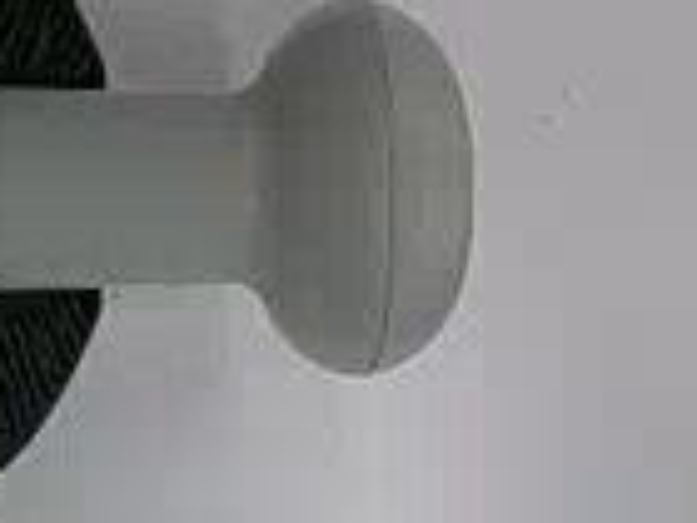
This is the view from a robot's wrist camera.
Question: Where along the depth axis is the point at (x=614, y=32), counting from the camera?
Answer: 13.6 in

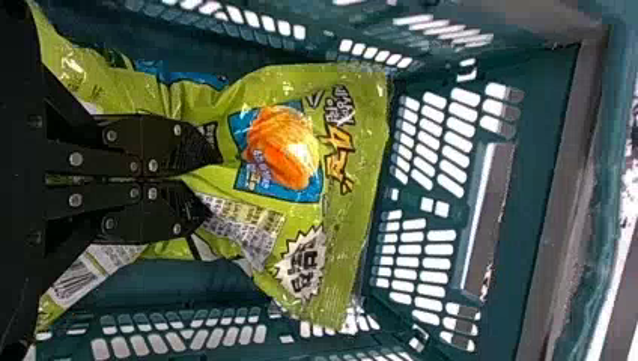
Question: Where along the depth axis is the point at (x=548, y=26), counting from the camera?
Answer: 5.3 in

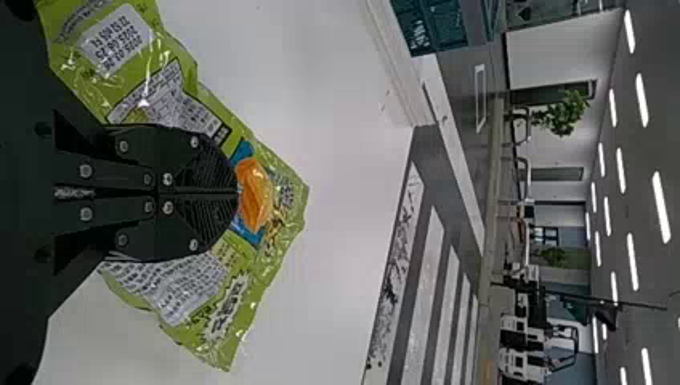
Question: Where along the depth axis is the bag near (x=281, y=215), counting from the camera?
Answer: 11.1 in

